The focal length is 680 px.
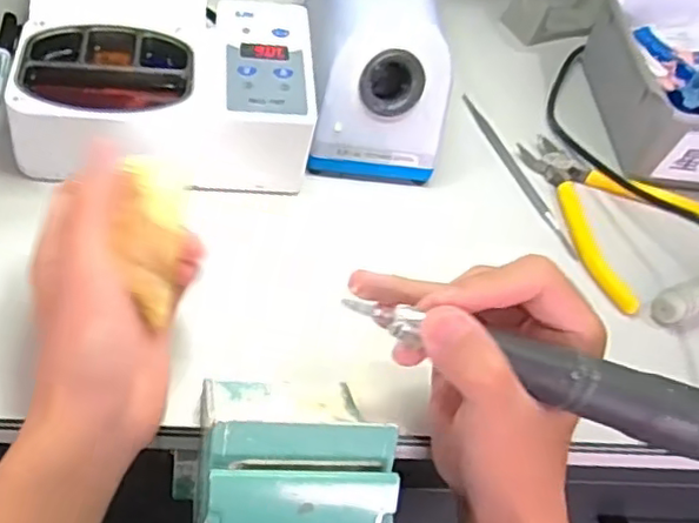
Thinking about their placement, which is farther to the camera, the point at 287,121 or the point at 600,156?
the point at 600,156

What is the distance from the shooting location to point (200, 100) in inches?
16.23

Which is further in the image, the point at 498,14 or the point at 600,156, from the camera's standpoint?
the point at 498,14

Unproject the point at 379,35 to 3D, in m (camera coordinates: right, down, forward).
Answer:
(0.012, -0.137, 0.453)

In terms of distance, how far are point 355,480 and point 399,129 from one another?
0.26 m

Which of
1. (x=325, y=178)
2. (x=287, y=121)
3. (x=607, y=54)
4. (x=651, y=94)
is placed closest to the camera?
(x=287, y=121)

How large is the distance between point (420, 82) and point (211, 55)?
5.20 inches

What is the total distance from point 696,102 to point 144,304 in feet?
1.43

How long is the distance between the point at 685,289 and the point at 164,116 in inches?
12.78

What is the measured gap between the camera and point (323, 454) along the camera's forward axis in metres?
0.27

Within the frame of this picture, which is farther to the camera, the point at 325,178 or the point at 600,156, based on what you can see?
the point at 600,156

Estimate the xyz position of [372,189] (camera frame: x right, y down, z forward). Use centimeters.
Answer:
(1.0, -4.6, 48.3)

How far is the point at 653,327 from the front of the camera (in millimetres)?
451

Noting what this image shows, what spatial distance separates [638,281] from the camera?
48.4 centimetres

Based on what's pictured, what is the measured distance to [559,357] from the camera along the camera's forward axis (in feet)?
0.95

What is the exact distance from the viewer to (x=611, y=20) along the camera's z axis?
59.9 cm

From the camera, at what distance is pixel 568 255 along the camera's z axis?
47.6cm

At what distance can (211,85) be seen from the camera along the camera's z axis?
42.2cm

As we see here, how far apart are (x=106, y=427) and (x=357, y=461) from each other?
108 millimetres

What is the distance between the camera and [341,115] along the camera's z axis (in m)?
0.46

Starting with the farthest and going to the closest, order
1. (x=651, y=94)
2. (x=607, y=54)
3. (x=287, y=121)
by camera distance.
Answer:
(x=607, y=54), (x=651, y=94), (x=287, y=121)

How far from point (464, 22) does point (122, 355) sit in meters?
0.47

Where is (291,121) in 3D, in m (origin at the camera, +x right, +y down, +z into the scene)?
(-0.039, -0.082, 0.423)
